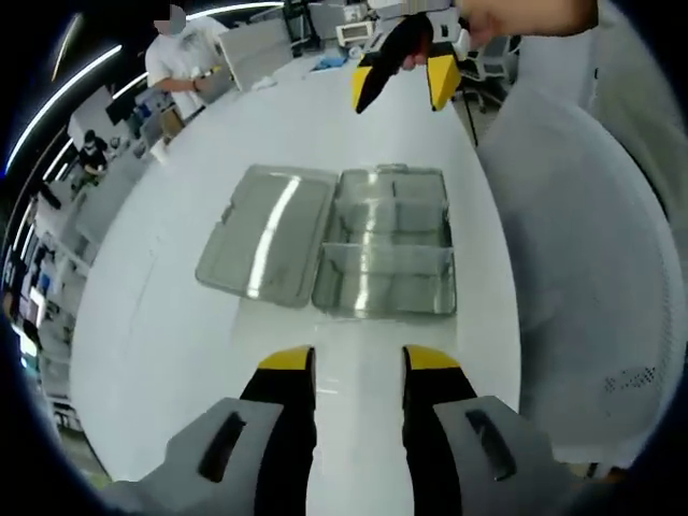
Estimate the camera's range to pixel [459, 138].
34 centimeters

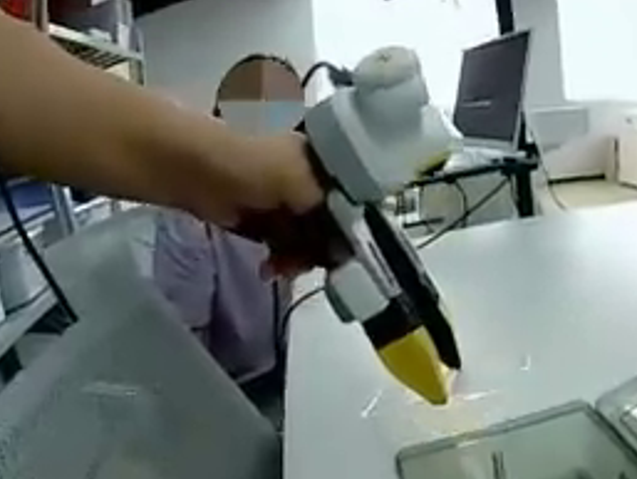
Estimate the camera's range to pixel [511, 462].
26 centimeters

